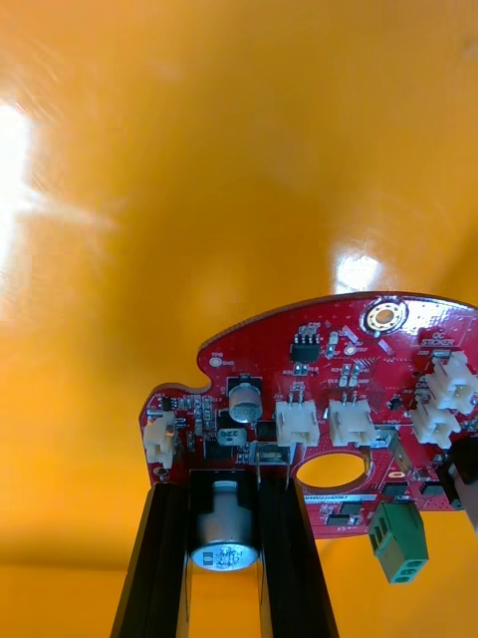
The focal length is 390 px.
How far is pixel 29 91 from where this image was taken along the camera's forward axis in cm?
8.5

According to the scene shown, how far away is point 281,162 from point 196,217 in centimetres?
2.7

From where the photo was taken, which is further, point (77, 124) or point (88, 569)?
point (88, 569)

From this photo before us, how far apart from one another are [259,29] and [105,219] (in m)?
0.058

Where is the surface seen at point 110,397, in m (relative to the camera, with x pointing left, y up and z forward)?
(0.039, -0.029, 0.129)

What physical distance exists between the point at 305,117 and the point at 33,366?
10.4cm

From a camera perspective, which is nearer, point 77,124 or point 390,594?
point 77,124

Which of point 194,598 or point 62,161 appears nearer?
point 62,161

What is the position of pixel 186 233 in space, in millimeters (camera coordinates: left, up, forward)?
(12, 21, 107)

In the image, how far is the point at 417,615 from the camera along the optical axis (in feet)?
0.505

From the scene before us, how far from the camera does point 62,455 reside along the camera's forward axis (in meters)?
0.136

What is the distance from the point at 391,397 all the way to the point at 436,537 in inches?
4.18

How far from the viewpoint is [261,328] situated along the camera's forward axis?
80 mm

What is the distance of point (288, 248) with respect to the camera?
0.115 m

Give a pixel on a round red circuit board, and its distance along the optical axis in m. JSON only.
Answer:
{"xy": [329, 400], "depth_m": 0.090}

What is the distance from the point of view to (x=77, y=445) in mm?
136

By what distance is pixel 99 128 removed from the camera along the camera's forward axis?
9.1cm

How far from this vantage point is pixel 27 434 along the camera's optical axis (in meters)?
0.129
